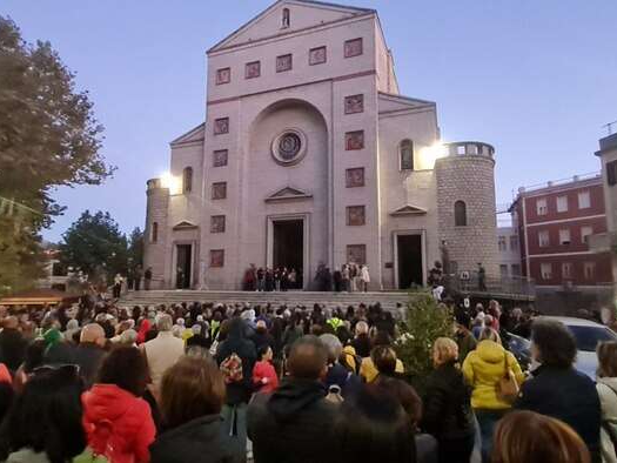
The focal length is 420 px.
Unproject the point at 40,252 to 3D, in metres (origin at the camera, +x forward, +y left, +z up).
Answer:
(18.62, 11.90, -0.91)

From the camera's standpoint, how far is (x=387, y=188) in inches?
985

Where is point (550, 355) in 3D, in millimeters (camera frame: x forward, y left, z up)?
(2783, -1622, -830)

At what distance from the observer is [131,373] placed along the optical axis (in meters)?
2.51

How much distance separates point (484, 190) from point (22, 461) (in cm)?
2403

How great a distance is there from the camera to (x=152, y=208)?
96.9 ft

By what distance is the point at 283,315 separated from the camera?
11982 mm

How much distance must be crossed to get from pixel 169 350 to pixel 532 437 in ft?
13.2

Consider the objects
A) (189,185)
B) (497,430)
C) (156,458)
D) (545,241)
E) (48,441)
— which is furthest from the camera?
(545,241)

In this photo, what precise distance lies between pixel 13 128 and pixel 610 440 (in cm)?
1968

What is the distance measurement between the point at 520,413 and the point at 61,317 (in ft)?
41.8

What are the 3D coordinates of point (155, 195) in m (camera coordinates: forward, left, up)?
(29.59, 10.80, 2.54)

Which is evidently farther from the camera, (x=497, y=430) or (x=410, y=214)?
(x=410, y=214)

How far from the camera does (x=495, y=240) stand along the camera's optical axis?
22.7 metres

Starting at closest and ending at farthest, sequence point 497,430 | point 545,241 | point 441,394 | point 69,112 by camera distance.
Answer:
point 497,430, point 441,394, point 69,112, point 545,241

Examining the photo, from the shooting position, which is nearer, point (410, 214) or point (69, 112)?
point (69, 112)

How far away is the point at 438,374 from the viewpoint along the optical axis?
137 inches

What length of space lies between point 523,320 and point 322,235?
610 inches

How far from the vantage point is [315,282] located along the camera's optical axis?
24545 mm

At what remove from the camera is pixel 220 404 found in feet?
7.15

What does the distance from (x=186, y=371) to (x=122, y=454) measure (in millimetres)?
762

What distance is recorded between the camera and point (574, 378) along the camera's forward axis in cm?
269

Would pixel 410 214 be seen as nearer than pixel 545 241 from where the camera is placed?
Yes
